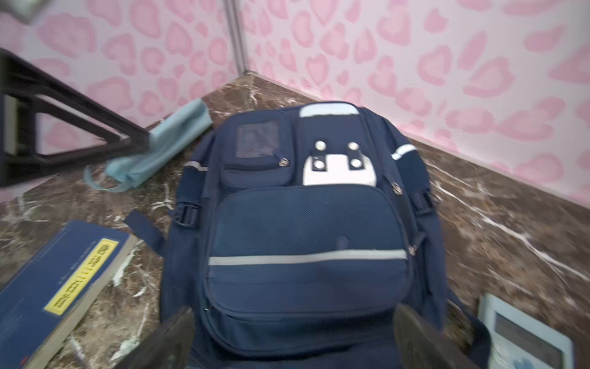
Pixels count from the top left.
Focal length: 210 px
Input: A tight bounding box around the calculator must grow to also include the blue book. Which side edge has to be pushed outward, the left or right one?
Output: left
Input: To crop away whatever lies beyond the blue book, on the side opposite the calculator, which edge of the image would you trim, right or left?
Output: left
